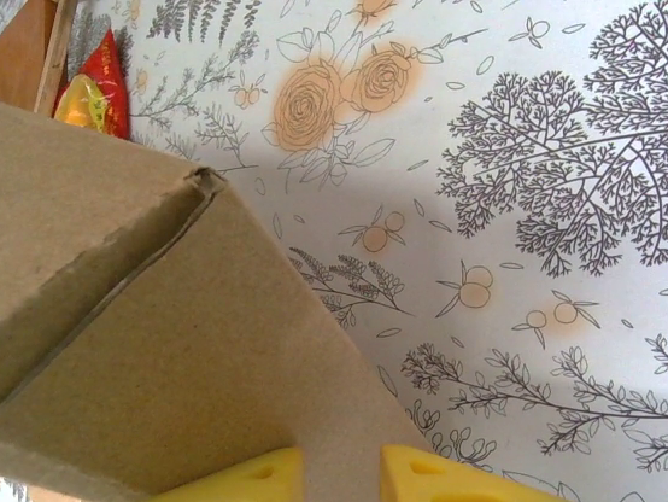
[request] If you had to point to where the cardboard located at <140, 346> isn't, would you point left or right of centre?
[reply] Right
[request] Rotate the picture 90 degrees anticlockwise: which edge, top or bottom, is the cardboard located at <140, 346> now closer to?
[reply] Bottom
